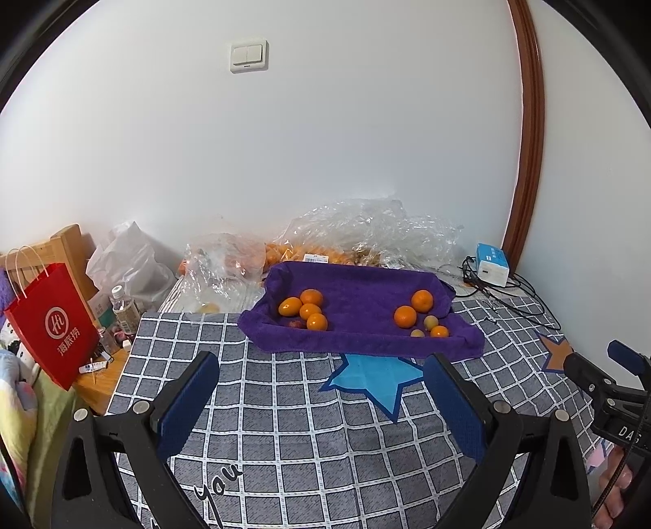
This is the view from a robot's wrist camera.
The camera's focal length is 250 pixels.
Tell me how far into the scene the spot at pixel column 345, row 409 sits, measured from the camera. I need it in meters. 0.287 meters
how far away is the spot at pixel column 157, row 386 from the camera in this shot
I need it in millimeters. 282 millimeters
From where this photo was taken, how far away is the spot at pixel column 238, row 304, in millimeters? 450 millimeters
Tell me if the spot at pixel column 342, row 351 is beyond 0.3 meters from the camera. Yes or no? yes
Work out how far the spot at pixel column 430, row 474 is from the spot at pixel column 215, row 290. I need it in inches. 18.1 inches
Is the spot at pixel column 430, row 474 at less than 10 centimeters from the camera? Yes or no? no
